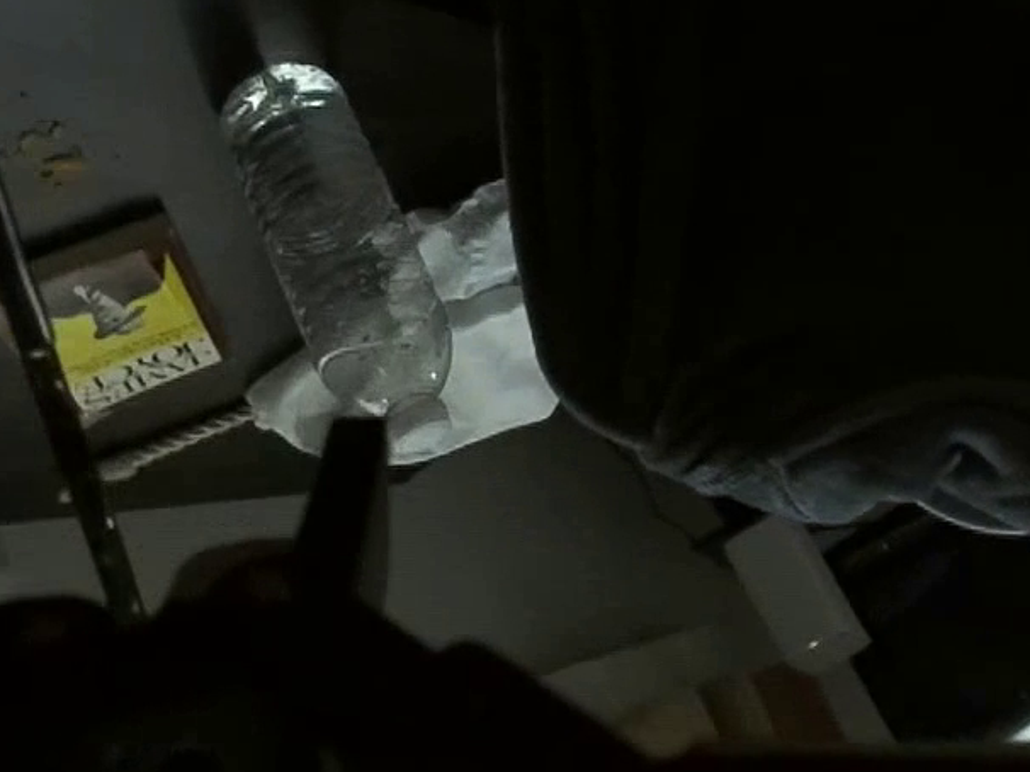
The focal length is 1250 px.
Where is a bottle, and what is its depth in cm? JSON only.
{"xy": [352, 274], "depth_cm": 54.0}
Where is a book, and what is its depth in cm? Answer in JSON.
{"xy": [118, 288], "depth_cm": 65.9}
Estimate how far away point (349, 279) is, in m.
0.54
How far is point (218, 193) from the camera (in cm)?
65.1
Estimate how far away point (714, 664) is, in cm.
173.2
